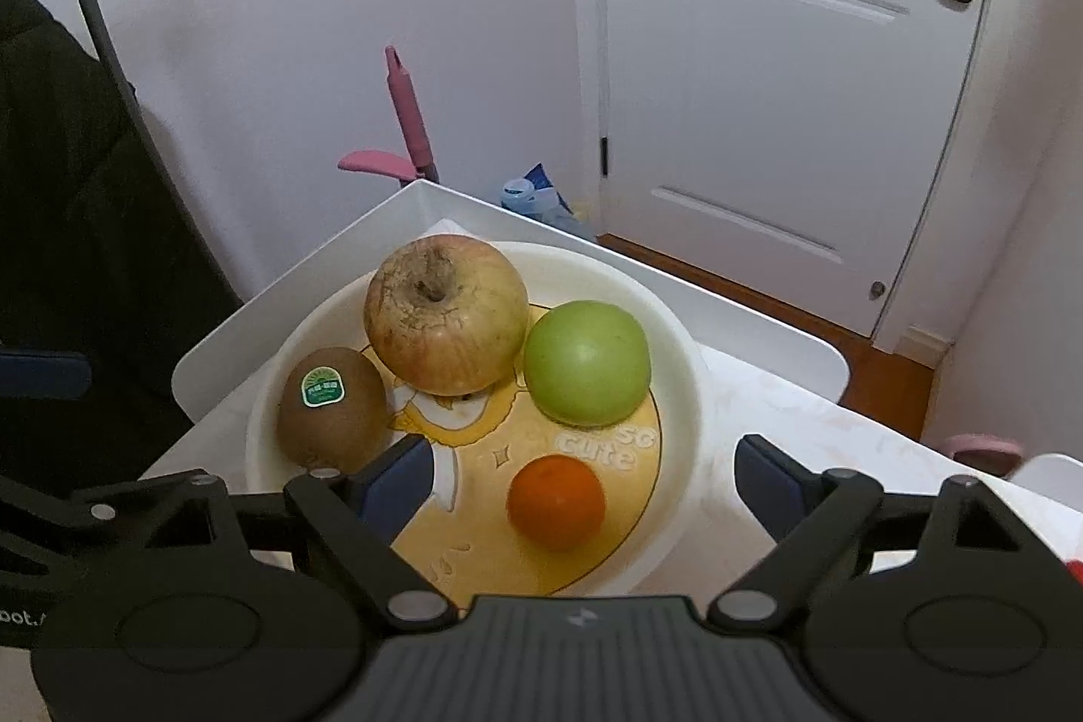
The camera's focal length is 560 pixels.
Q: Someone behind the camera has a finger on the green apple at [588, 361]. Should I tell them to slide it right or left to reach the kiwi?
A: Left
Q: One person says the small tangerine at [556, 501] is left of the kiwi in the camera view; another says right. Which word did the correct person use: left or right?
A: Right
